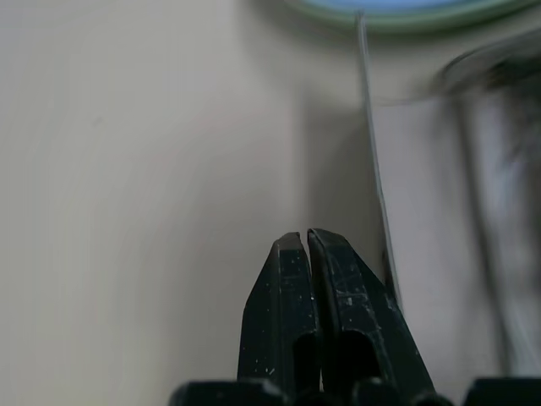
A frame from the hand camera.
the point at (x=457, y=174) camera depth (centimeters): 11.5
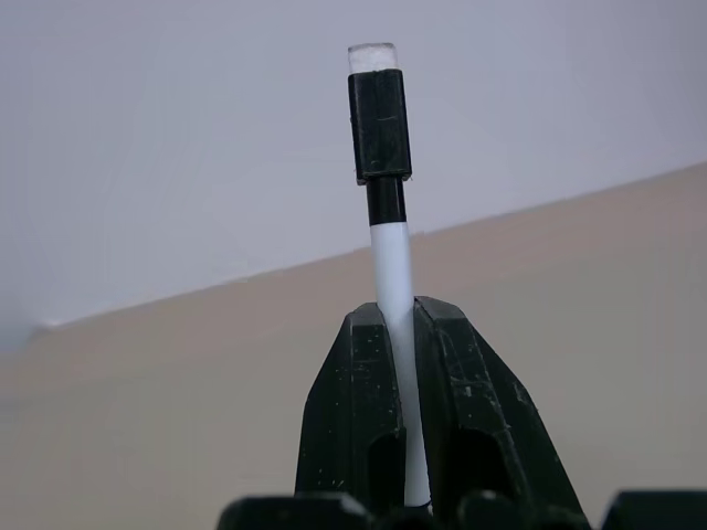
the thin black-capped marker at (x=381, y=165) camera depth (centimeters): 9.5
